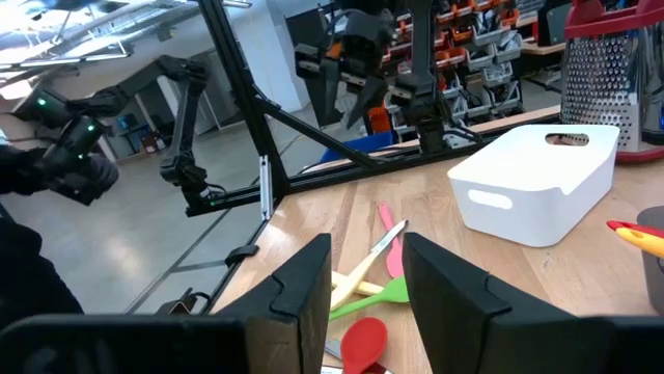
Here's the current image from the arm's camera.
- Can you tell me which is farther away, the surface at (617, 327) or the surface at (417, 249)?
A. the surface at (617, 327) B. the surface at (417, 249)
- B
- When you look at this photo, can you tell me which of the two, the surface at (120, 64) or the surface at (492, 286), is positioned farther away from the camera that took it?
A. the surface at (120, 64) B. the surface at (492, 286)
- A
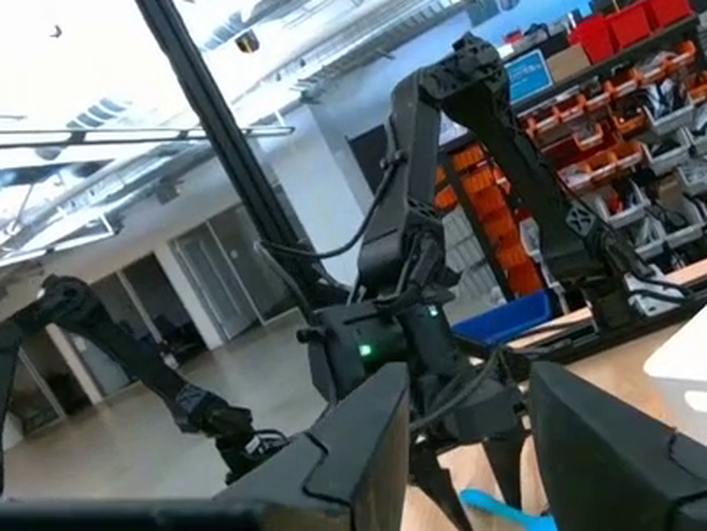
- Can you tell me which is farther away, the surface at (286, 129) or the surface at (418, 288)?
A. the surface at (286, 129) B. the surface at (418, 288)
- A
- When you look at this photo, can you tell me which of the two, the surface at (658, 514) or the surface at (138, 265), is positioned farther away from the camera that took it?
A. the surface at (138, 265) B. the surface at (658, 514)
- A
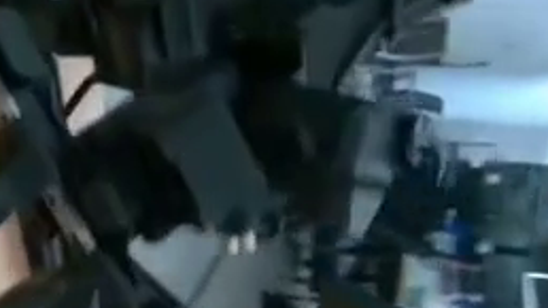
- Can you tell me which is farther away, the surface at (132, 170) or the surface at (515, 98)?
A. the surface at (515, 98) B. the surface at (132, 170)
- A
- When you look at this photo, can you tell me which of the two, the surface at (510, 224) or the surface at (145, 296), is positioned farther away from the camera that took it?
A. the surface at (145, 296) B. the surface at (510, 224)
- B
